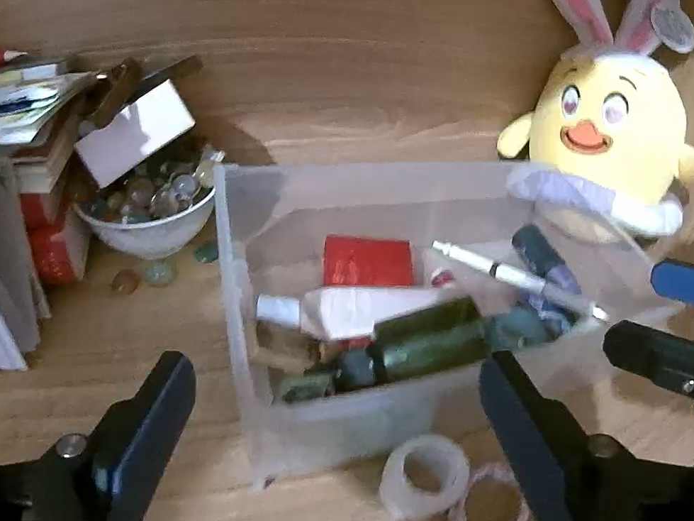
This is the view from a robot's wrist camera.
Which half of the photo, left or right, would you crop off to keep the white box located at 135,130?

Right

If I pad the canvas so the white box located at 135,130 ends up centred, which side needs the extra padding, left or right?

Left

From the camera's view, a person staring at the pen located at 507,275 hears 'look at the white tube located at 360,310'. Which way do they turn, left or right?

Left

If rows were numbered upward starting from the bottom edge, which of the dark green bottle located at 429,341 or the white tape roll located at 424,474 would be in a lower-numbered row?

The white tape roll

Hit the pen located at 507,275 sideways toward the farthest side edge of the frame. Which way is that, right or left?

Left

